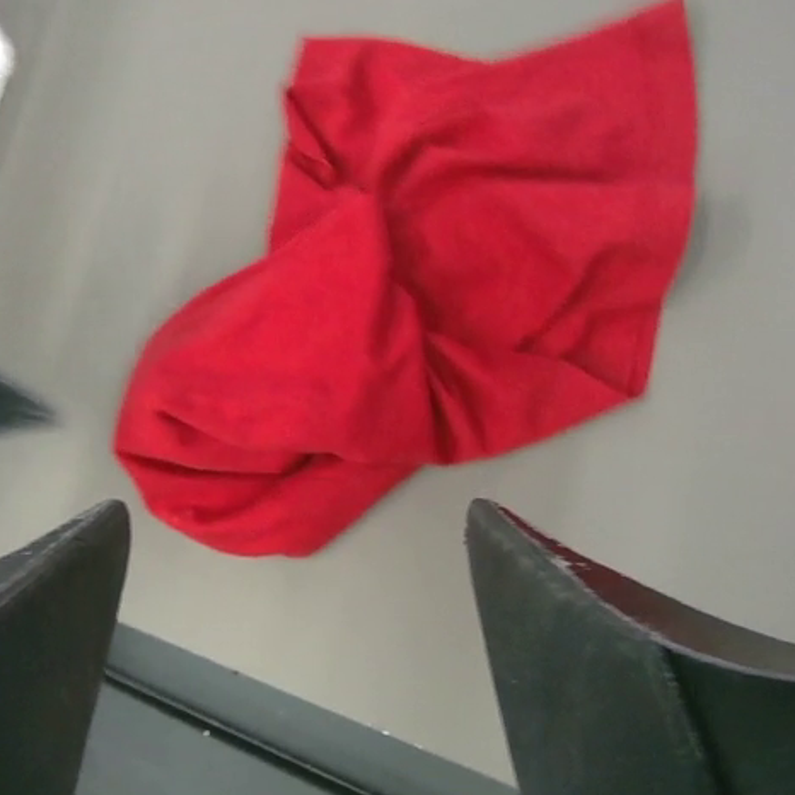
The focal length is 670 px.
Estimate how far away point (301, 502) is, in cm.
38.6
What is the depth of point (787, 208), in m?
0.334
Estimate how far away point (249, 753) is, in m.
0.396
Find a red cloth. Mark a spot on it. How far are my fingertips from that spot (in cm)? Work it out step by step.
Where the fingertips would meet: pixel (295, 506), depth ≈ 14.9 cm
Red cloth: pixel (451, 302), depth ≈ 37.0 cm
Ahead = object depth − fingertip depth = 37.0 − 14.9 = 22.1 cm
Right of the fingertips ≈ 8.1 cm
Down from the fingertips ≈ -8.3 cm
Total distance = √(ahead² + right² + down²) = √(22.1² + 8.1² + (-8.3)²) = 25.0 cm
